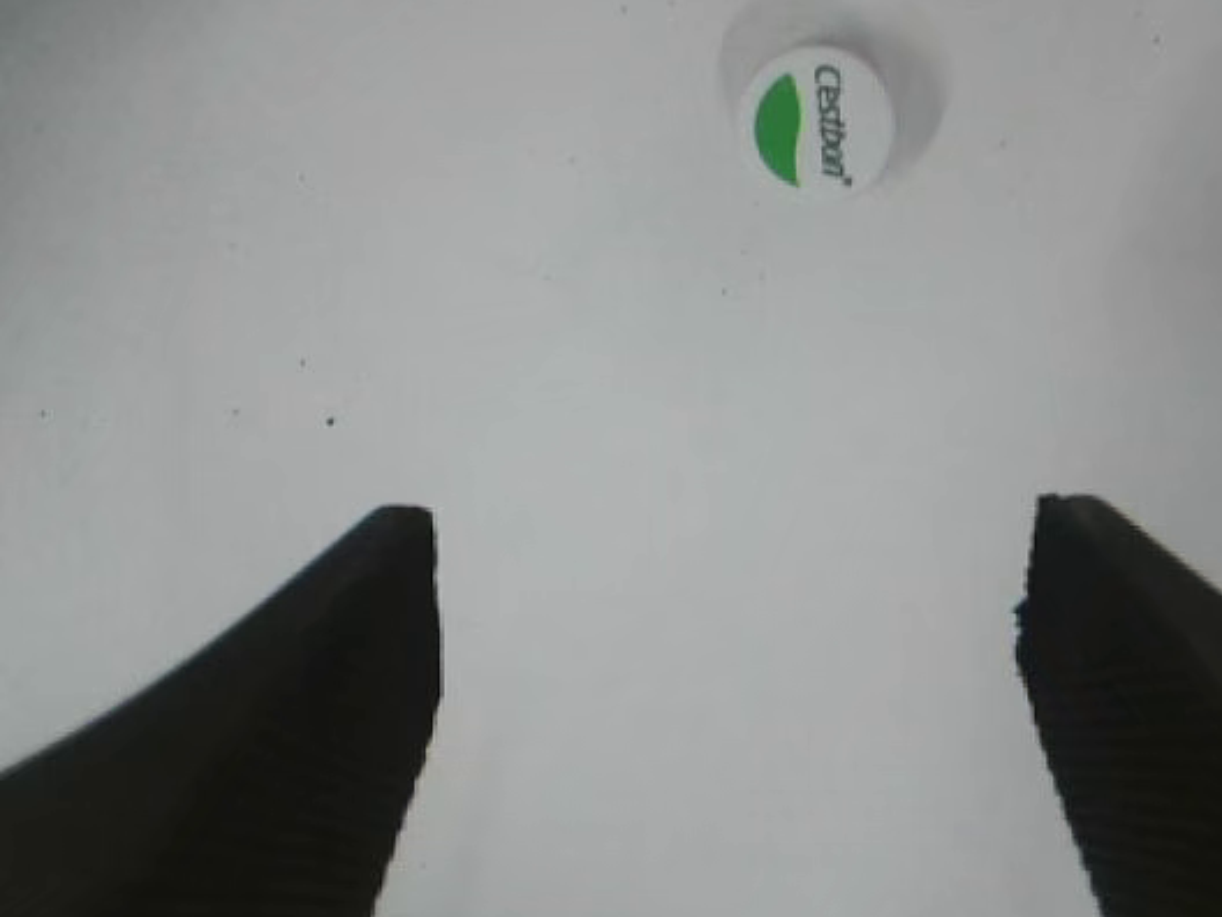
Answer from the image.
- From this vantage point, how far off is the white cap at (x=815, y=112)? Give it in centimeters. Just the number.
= 20.6
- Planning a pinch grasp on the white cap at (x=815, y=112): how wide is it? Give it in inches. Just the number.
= 1.1
